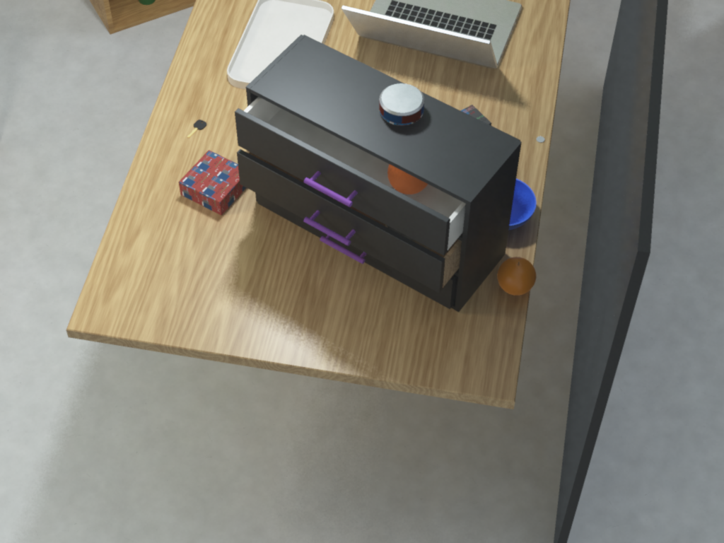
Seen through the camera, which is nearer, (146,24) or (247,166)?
(247,166)

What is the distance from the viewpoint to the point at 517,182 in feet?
9.238

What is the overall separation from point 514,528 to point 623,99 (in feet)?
3.339

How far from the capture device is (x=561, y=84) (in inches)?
156.50

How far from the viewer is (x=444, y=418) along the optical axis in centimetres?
326.9

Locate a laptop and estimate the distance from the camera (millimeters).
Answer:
(443,15), 3175 millimeters

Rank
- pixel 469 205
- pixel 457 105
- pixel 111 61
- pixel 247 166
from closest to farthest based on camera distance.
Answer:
pixel 469 205 < pixel 247 166 < pixel 457 105 < pixel 111 61

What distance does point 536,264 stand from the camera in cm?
356.0

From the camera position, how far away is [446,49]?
302.8 centimetres

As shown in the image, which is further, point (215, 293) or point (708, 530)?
point (708, 530)

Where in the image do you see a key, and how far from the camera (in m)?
(198,126), 2.963 m

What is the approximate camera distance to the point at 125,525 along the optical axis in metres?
3.088

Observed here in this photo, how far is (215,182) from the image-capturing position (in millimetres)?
2811

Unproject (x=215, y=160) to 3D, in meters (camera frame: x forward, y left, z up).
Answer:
(2.847, 0.315, 0.237)

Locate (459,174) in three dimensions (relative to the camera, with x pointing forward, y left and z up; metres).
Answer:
(2.432, -0.178, 0.177)

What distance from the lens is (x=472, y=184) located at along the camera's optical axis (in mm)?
2417

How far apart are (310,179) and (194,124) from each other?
56.7cm

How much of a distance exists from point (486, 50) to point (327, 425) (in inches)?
39.03

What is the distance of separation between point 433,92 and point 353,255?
21.96 inches
